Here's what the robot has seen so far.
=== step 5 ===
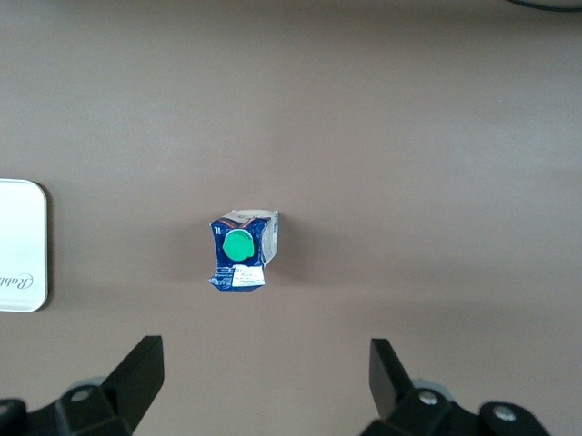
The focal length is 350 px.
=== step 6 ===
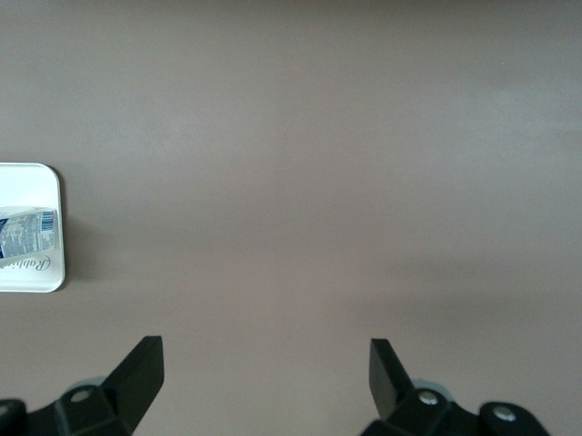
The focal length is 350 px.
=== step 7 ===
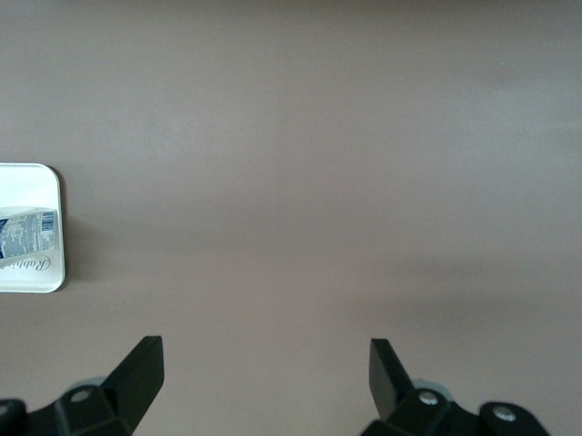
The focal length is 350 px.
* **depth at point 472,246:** 58 centimeters
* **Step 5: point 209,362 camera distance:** 60 centimeters
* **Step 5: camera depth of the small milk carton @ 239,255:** 39 centimeters
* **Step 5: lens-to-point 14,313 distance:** 59 centimeters
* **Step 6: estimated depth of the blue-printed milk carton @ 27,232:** 53 centimeters
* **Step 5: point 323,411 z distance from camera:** 60 centimeters
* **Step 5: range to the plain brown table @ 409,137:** 56 centimeters
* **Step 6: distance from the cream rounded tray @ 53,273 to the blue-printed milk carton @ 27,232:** 9 centimeters
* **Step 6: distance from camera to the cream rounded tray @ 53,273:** 59 centimeters
